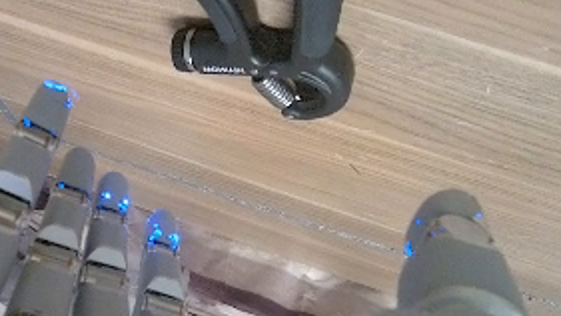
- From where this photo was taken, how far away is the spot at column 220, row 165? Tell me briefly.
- Depth: 47.5 cm.
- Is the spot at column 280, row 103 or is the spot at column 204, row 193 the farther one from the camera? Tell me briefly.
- It's the spot at column 204, row 193.
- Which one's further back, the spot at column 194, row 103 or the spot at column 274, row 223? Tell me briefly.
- Farther: the spot at column 274, row 223
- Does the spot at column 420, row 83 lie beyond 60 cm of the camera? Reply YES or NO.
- NO.
